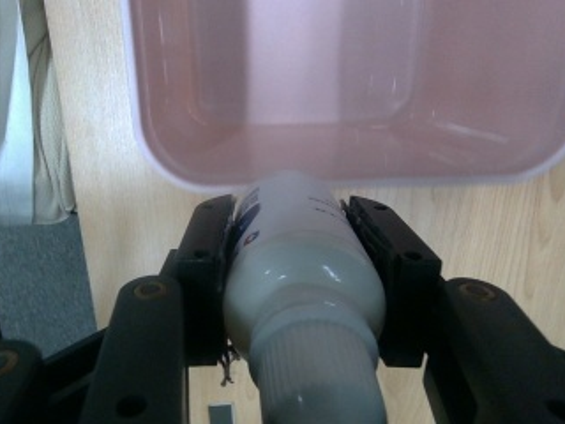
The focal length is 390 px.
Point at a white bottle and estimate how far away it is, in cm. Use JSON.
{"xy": [308, 281], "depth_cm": 6.9}
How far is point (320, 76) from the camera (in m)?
0.243
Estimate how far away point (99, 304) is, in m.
0.297
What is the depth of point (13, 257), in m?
0.926
